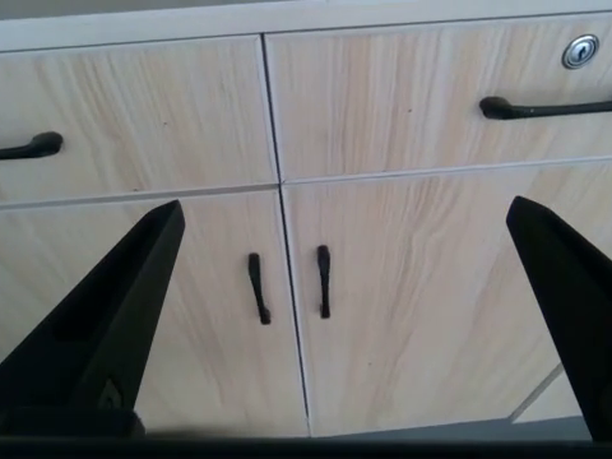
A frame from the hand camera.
Along the viewing direction, how far away is the spot at pixel x=307, y=47? Use millimetres.

The depth is 308 mm.

How far off is the cabinet doors at pixel x=288, y=281 from whoever took this picture? Use millimetres.

Estimated at 548 mm.

Please tell me the depth of the spot at pixel x=607, y=55 as seen from the camera. Use millimetres.

Approximately 340 mm.

